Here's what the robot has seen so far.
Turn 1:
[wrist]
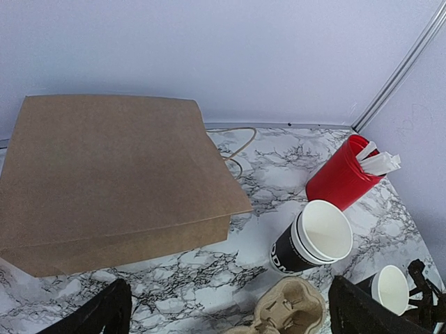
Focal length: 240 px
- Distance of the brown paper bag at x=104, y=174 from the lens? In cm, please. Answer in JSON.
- {"estimate_cm": 25.7}
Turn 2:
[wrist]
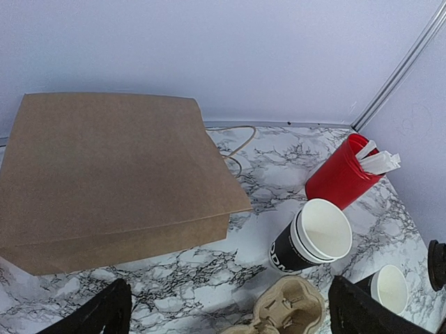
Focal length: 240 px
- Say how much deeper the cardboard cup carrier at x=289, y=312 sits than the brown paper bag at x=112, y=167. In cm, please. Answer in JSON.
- {"estimate_cm": 5.7}
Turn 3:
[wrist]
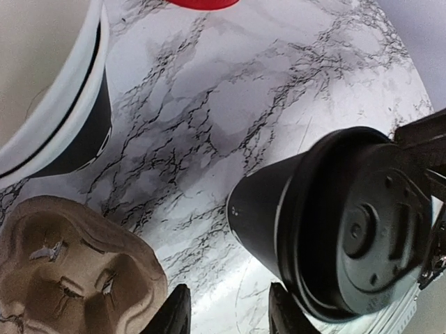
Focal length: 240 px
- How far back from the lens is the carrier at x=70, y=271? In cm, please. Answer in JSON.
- {"estimate_cm": 13.6}
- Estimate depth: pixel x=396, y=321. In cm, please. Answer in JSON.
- {"estimate_cm": 26.6}
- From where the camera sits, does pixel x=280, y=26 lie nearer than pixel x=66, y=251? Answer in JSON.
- {"estimate": false}
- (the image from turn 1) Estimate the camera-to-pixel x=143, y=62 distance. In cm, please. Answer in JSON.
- {"estimate_cm": 36.9}
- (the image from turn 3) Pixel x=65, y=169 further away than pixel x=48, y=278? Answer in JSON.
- {"estimate": false}
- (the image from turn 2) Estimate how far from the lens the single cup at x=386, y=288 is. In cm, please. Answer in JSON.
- {"estimate_cm": 29.6}
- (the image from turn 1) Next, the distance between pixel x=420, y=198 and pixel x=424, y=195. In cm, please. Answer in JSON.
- {"estimate_cm": 1.9}
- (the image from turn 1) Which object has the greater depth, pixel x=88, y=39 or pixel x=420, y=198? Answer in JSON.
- {"estimate": "pixel x=420, y=198"}
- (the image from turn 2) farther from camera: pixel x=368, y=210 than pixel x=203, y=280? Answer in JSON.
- {"estimate": true}
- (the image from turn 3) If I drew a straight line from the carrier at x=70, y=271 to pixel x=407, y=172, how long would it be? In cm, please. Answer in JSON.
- {"estimate_cm": 21.3}
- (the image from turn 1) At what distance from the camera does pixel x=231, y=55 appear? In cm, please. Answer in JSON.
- {"estimate_cm": 41.9}
